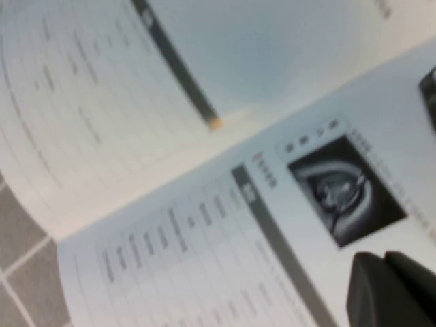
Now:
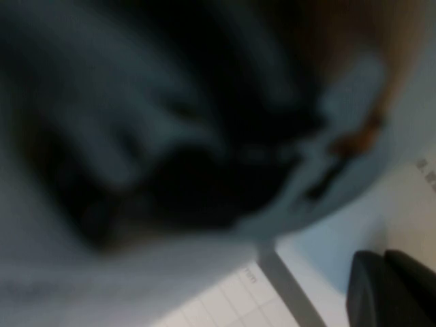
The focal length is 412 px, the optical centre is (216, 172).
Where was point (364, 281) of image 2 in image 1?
on the gripper
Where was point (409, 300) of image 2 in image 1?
on the gripper
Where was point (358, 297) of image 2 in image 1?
on the gripper
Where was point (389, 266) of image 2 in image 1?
on the gripper
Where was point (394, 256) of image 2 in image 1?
on the gripper
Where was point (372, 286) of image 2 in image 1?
on the gripper
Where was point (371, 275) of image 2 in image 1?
on the gripper
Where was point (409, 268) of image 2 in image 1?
on the gripper
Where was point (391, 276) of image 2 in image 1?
on the gripper
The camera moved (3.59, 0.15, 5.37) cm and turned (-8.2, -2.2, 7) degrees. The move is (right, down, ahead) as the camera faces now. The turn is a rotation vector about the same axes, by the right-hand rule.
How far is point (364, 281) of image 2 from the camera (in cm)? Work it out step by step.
Same point in image 1: it moves with the camera, so can't triangulate
Estimated depth ≈ 10.4 cm
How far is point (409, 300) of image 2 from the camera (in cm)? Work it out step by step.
Same point in image 1: it moves with the camera, so can't triangulate
Estimated depth ≈ 8.8 cm
